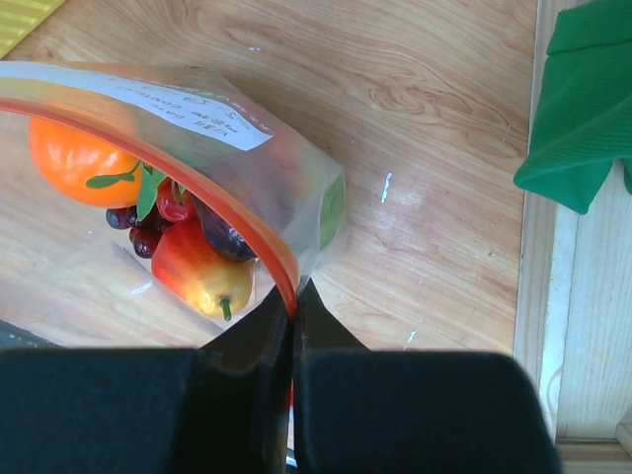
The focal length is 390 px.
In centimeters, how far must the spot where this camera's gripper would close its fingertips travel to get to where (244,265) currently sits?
7.3

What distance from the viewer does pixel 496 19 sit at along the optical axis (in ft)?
0.928

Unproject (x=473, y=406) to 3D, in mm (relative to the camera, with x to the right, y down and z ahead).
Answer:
(13, 14, 30)

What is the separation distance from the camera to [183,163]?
108mm

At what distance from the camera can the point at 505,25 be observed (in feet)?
0.930

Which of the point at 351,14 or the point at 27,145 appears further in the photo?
the point at 27,145

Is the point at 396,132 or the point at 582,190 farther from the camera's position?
the point at 396,132

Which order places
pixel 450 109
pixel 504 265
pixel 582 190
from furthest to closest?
pixel 504 265, pixel 450 109, pixel 582 190

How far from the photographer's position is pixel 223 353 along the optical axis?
7.5 cm

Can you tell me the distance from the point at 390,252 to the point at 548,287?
12.3 cm

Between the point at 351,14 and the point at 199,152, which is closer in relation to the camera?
the point at 199,152

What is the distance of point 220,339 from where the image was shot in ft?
0.277

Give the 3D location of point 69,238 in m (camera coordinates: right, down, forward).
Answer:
(-0.236, 0.004, 0.368)

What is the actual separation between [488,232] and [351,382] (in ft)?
1.078

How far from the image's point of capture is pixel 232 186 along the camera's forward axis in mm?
114

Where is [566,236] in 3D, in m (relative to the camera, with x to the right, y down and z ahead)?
(0.179, 0.001, 0.268)

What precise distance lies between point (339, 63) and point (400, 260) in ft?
0.564

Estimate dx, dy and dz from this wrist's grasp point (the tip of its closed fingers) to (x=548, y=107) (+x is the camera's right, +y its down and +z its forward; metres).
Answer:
(0.128, -0.086, 0.048)

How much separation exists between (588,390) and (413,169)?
0.861ft

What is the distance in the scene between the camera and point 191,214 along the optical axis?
0.751 ft

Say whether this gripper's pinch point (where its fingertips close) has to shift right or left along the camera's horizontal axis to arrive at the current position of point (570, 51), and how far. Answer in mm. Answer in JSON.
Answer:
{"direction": "right", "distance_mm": 134}

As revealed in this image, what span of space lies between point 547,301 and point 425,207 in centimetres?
11.6

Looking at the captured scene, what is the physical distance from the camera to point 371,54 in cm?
29.8

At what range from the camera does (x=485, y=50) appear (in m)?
0.289

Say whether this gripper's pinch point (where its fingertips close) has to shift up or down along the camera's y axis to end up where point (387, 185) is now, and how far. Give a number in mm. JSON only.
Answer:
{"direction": "up", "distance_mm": 61}

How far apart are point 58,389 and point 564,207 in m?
0.304

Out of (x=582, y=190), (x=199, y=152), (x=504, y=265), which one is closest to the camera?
(x=199, y=152)
